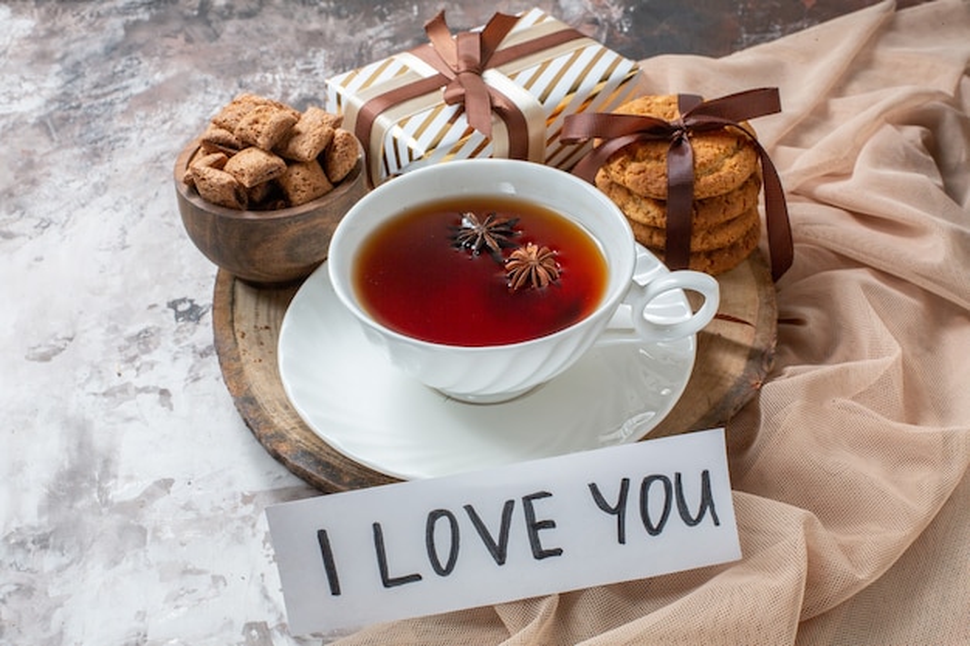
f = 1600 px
Identify the one closer to the camera: the striped gift box located at (522,81) or the white saucer located at (468,429).
When the striped gift box located at (522,81) and the white saucer located at (468,429) are compared by distance to the camera, the closer is the white saucer.
how long is the white saucer located at (468,429)
Taking its longest dimension, the white saucer located at (468,429) measures about 136 millimetres.
How much distance separates the camera from the white paper note located at (504,532)?
Judging by eye, the white paper note located at (504,532) is 509 millimetres from the camera.
